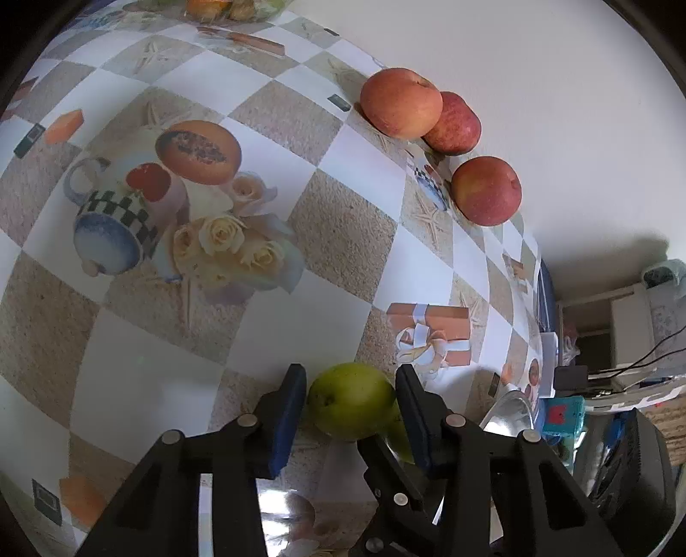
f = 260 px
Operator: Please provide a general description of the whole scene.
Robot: A black two-fingered gripper is positioned around a round green fruit above a table with a checkered, printed covering. Three reddish fruits rest near the table's far edge beside a pale wall. Assorted clutter and cables are visible in the background on the right.
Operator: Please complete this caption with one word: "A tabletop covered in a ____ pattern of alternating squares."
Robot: Checkered
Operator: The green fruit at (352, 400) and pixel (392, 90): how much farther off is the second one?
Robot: Close to 51 mm.
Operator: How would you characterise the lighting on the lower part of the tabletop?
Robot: Dim, with a bright reflective glare
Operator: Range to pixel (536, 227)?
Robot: Depth: 413 mm.
